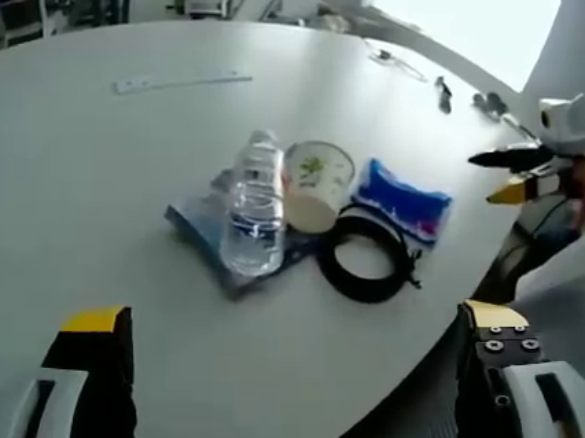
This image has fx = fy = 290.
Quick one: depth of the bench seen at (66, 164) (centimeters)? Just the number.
28.4
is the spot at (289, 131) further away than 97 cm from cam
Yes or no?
no
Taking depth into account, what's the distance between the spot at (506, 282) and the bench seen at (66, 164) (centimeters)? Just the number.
184.0
